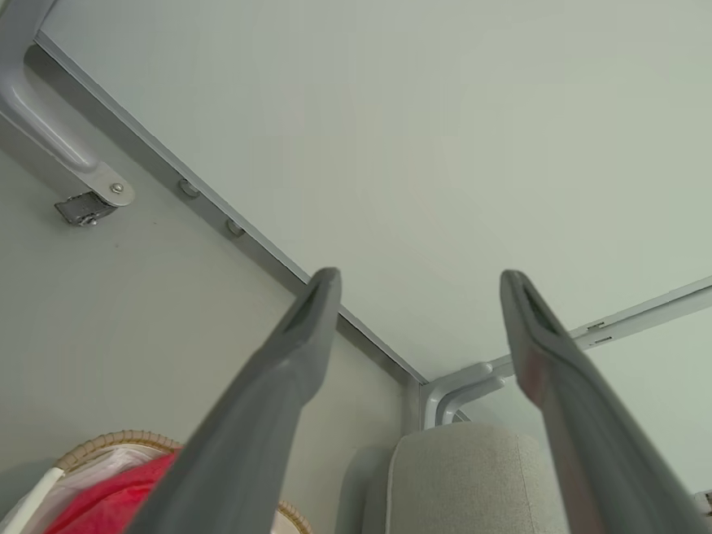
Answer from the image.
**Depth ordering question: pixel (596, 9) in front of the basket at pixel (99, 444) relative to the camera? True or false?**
False

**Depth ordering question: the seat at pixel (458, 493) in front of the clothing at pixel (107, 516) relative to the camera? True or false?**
False

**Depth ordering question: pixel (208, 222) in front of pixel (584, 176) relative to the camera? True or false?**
False

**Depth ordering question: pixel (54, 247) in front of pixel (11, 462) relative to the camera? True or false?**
False

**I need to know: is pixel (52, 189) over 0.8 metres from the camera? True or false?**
False

